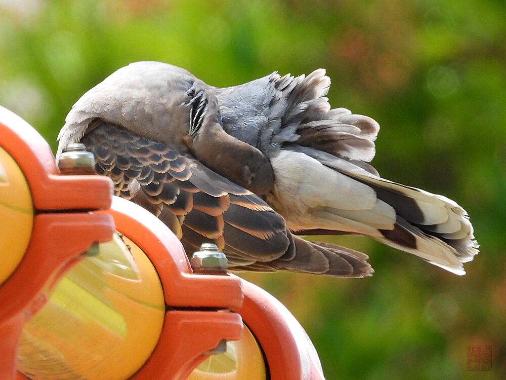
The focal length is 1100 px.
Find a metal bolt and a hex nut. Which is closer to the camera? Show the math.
Metal bolt: at (77, 160), depth ≈ 70.2 cm
Hex nut: at (209, 262), depth ≈ 77.6 cm
Comparison: 70.2 < 77.6
Answer: metal bolt
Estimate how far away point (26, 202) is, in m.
0.688
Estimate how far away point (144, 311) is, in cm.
76.6
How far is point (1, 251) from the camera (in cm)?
67.8
